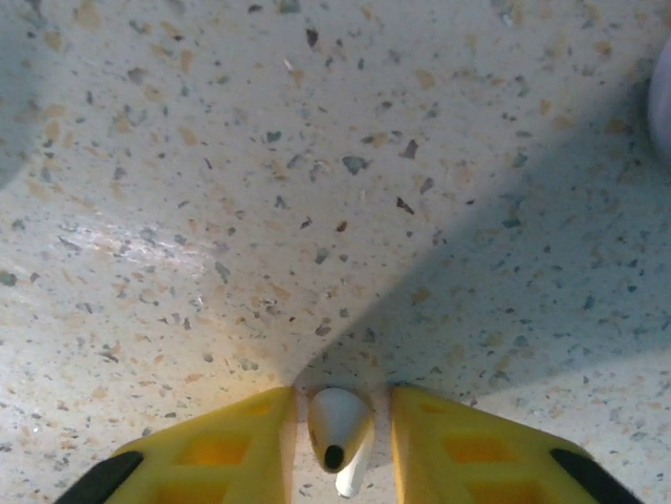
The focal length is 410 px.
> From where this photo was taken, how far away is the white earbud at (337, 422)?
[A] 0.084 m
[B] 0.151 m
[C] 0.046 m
[A]
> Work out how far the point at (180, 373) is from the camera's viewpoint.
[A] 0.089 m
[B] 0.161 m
[A]
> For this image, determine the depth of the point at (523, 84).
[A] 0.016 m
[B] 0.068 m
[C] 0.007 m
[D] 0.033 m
[B]
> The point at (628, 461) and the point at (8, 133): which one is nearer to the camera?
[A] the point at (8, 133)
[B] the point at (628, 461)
[A]
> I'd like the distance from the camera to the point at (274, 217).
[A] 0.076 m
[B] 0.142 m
[A]
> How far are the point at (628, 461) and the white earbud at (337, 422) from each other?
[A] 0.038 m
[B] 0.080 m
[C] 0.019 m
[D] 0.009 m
[B]
